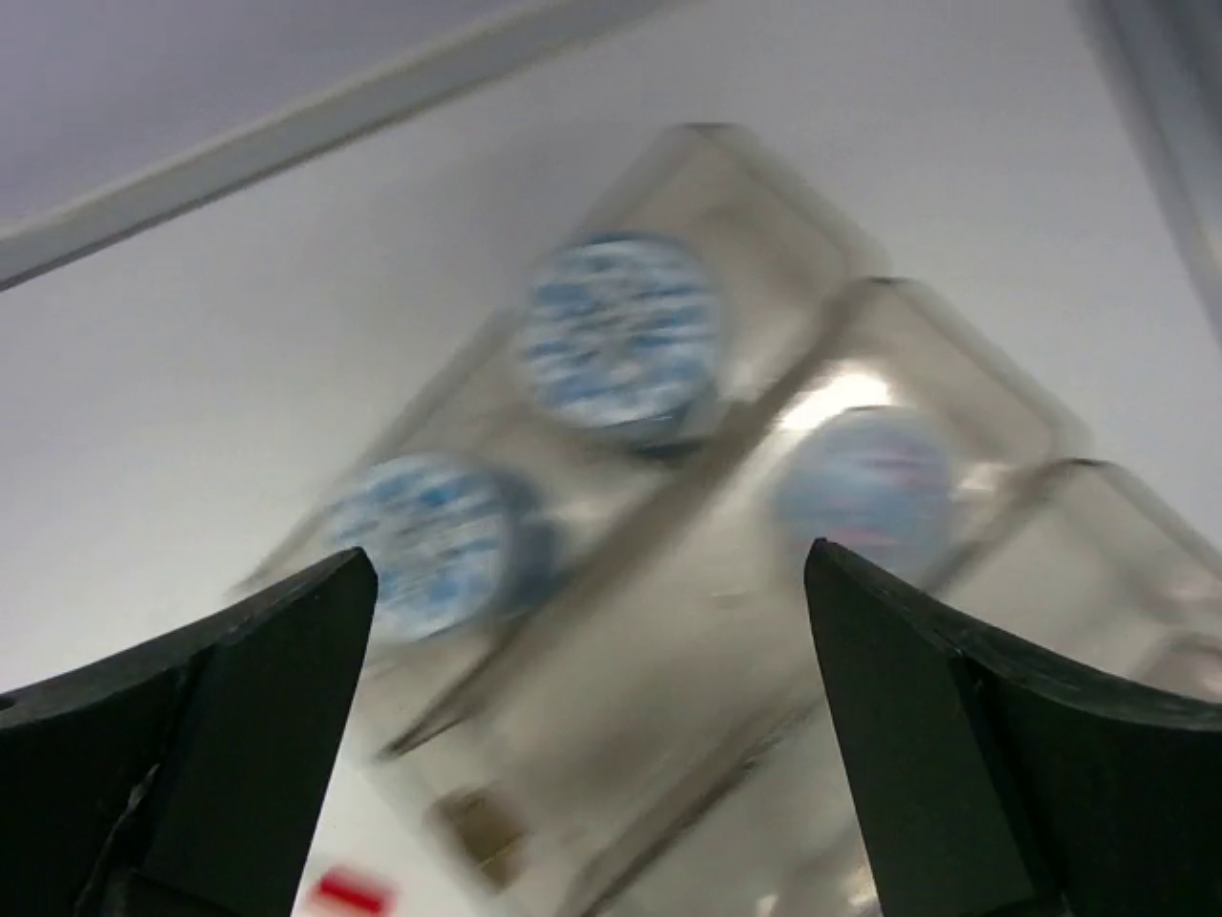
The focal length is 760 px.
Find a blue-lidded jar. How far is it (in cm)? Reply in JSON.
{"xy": [617, 342], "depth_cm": 23.4}
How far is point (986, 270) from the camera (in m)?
0.28
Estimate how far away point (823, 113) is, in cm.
30.1
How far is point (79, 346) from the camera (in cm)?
36.8
